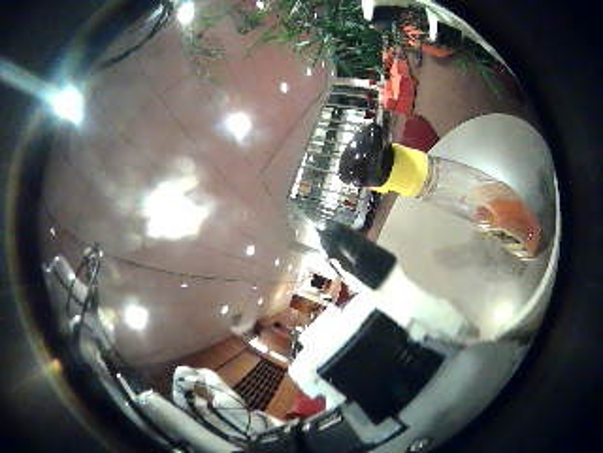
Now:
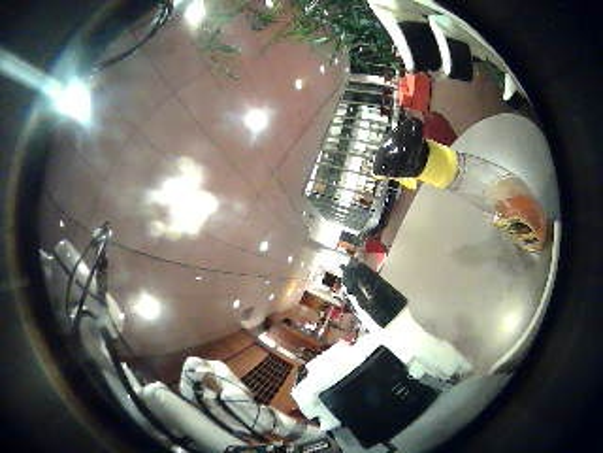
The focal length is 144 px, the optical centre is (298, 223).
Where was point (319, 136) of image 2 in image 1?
[304, 139]
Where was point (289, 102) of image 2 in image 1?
[274, 105]
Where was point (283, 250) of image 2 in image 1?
[270, 253]
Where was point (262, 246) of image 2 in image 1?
[249, 250]
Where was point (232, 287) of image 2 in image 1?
[220, 293]
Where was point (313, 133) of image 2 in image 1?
[298, 135]
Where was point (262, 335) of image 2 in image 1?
[253, 340]
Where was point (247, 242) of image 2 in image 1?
[234, 247]
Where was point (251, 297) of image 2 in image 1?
[239, 302]
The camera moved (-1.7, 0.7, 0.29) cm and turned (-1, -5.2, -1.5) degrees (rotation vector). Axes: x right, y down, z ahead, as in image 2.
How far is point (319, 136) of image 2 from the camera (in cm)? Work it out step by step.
In image 1: (304, 139)
Lens distortion: too large to triangulate
Depth: about 411.4 cm
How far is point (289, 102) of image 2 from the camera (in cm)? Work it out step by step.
In image 1: (274, 105)
Lens distortion: too large to triangulate
Depth: about 256.5 cm
